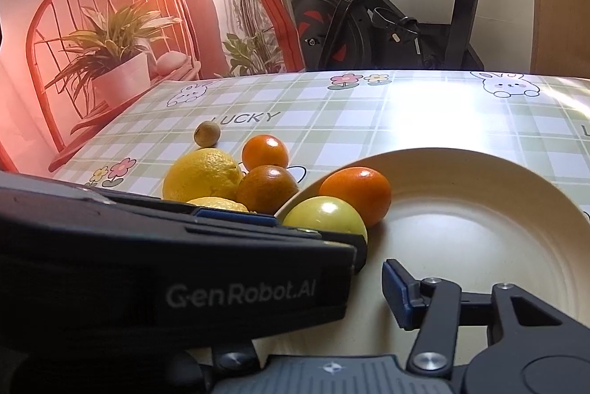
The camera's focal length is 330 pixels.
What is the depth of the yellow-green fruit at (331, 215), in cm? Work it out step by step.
Real size ≈ 3.7 cm
Edges: (293, 208), (363, 222)
Size in pixels = √((363 − 293)² + (222 − 208)²) = 71 px
Distance from the camera = focal length × real size ÷ size in pixels = 330 × 3.7 ÷ 71 = 17.2 cm
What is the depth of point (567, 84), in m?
0.318
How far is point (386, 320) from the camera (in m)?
0.156
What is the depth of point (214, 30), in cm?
78.0
